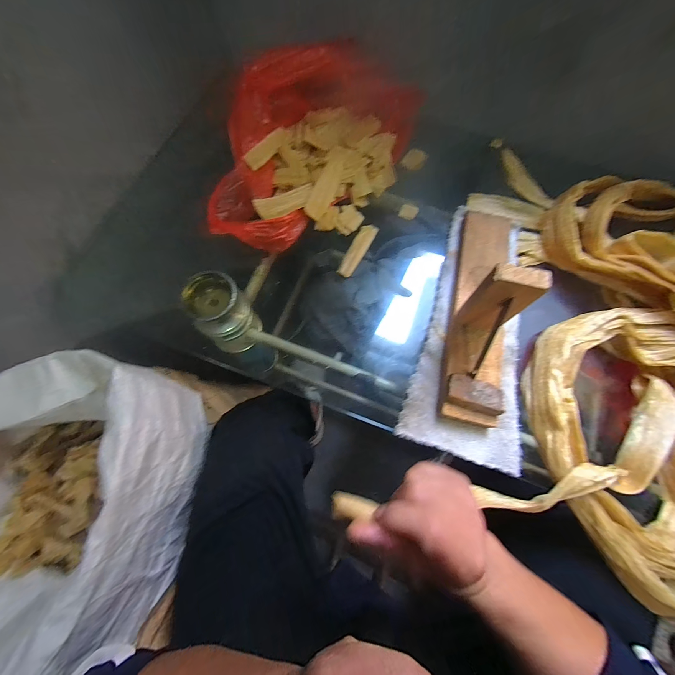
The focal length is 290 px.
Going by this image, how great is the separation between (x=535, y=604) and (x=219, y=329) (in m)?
0.441

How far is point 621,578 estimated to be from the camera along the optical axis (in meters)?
0.275

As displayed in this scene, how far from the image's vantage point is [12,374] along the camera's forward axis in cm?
28.6

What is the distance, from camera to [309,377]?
685mm

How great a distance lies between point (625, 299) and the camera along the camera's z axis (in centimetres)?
35.8

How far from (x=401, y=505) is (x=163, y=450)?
0.236 metres

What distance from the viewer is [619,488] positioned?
0.284 m

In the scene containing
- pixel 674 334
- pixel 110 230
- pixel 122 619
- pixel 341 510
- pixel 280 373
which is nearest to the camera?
pixel 341 510

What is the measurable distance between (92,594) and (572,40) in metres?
0.876

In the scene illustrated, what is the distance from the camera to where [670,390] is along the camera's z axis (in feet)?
1.023

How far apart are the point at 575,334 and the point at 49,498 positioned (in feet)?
2.096

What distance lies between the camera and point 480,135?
48.0 centimetres

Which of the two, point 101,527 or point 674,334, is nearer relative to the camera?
point 101,527

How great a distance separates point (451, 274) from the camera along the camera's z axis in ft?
1.229

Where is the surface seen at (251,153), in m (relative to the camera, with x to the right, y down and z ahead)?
(-0.124, -0.265, 0.415)

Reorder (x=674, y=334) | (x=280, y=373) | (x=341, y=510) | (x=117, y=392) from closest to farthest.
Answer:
(x=341, y=510) → (x=117, y=392) → (x=674, y=334) → (x=280, y=373)

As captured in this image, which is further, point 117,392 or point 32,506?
point 32,506

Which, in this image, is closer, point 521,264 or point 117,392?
point 117,392

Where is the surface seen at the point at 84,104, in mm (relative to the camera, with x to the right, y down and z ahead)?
(-311, -286, 352)

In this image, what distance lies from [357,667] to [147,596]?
13.53 inches

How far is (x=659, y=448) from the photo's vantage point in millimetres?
290

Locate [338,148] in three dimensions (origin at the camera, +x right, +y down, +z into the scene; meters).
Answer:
(0.001, -0.270, 0.411)

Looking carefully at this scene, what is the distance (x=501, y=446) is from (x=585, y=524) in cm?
9.9
